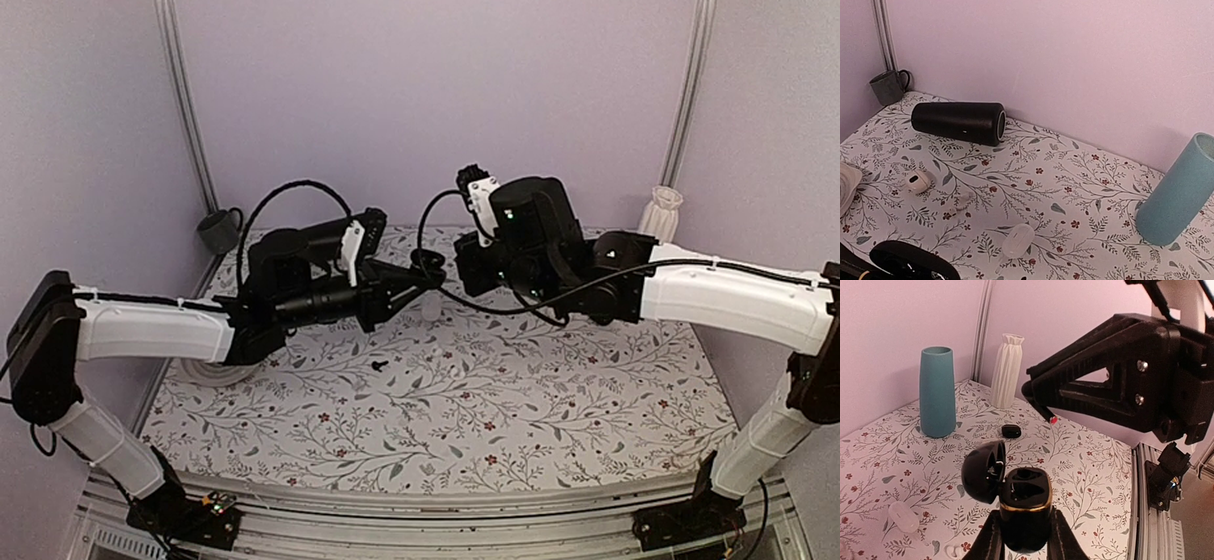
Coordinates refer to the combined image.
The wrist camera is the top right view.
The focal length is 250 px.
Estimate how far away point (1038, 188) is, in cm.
49.3
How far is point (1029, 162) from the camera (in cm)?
54.0
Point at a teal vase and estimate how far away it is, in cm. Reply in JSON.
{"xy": [1179, 190], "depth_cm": 31.5}
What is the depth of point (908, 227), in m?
0.43
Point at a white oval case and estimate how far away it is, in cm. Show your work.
Location: (1019, 239)
Opposite edges: (1008, 235), (1028, 247)
Size in the image = sqrt((1028 - 1008)^2 + (247 - 235)^2) = 23 px
True size: about 3.8 cm
Distance = focal length * true size / size in the image = 250 * 3.8 / 23 = 41.3 cm
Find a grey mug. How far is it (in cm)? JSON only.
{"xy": [886, 86], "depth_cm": 66.7}
